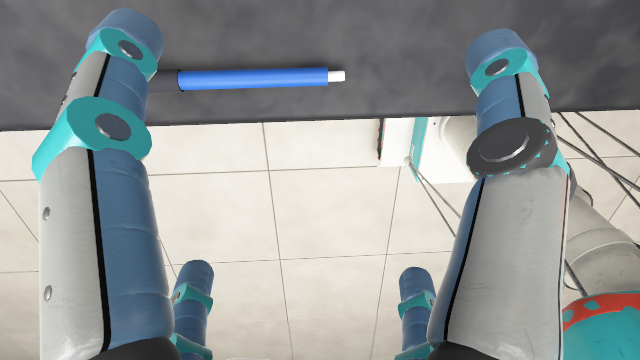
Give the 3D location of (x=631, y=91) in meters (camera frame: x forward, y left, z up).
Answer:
(0.324, -0.311, 0.089)

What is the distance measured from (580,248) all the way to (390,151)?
689 mm

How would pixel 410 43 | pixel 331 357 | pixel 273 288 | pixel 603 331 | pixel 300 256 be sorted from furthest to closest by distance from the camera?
1. pixel 331 357
2. pixel 273 288
3. pixel 300 256
4. pixel 603 331
5. pixel 410 43

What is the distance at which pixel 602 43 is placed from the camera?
29.5 centimetres

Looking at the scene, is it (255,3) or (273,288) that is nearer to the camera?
(255,3)

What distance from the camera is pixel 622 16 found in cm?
28.2

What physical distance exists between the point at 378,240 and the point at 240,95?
55.50 inches

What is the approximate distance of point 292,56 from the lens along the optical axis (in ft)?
0.943

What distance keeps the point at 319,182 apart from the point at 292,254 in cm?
46.7

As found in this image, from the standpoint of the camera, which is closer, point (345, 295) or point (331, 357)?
point (345, 295)

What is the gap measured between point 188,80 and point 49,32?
0.115 metres

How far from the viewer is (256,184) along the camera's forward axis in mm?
1375

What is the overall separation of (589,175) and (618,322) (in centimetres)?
142.6

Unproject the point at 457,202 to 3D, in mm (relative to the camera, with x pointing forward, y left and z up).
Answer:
(1492, -634, -104)

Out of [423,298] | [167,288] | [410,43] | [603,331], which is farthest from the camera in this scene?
[603,331]

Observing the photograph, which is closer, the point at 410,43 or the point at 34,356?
the point at 410,43

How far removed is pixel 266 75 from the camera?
11.08 inches

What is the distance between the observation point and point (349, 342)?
7.129ft

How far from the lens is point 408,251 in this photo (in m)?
1.671

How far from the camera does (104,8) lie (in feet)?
0.848

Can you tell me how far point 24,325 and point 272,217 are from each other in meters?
1.683

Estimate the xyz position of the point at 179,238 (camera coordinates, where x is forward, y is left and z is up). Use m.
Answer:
(1.535, 0.667, -0.278)

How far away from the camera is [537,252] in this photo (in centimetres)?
4.8
